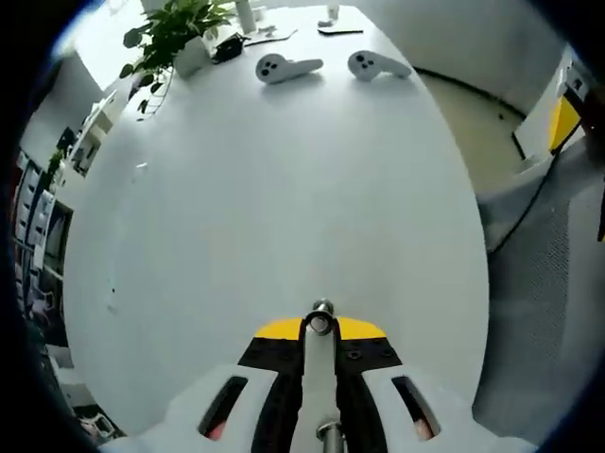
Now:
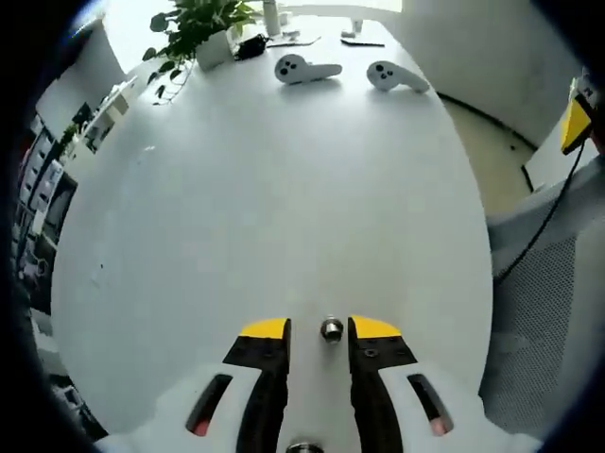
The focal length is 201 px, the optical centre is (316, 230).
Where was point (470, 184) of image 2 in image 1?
[458, 167]
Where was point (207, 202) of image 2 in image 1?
[206, 212]
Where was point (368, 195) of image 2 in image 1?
[359, 189]
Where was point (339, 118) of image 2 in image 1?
[324, 113]
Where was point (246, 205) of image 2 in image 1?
[244, 211]
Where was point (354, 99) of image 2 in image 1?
[337, 92]
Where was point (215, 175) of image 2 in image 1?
[209, 184]
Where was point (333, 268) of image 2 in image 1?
[333, 262]
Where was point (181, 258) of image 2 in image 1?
[189, 269]
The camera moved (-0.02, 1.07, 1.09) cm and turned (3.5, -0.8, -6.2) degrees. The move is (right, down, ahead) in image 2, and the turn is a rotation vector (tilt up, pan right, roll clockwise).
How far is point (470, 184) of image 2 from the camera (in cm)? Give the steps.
Same point in image 1: (458, 167)
Lens distortion: too large to triangulate
Depth by eye ≈ 21.7 cm
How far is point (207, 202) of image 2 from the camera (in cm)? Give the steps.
Same point in image 1: (206, 212)
Lens distortion: too large to triangulate
Depth by eye ≈ 22.0 cm
